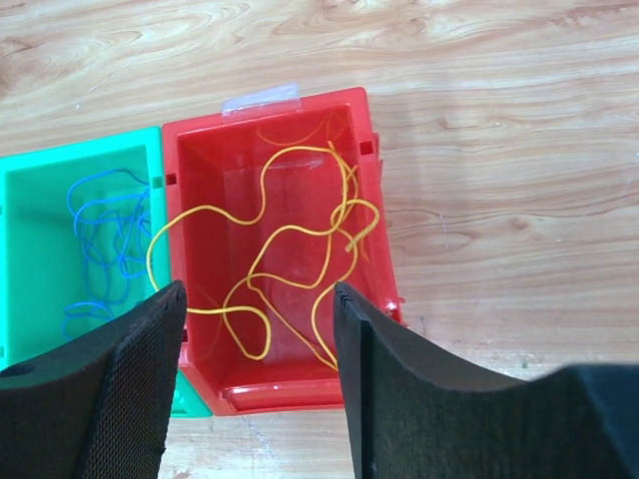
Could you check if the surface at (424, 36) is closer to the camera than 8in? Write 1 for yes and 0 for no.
0
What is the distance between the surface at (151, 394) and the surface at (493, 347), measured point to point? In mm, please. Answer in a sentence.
The actual distance between the surface at (151, 394) and the surface at (493, 347) is close to 238mm.
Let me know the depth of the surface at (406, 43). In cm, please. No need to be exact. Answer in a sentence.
The camera is separated from the surface at (406, 43) by 31cm.
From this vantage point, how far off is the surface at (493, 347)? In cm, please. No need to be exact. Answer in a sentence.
The camera sees the surface at (493, 347) at a depth of 28cm.
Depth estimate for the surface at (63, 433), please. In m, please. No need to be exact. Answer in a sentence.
In camera coordinates, the surface at (63, 433) has a depth of 0.06m.
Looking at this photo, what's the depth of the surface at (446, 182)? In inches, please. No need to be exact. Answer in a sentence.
From the viewpoint of this photo, the surface at (446, 182) is 12in away.
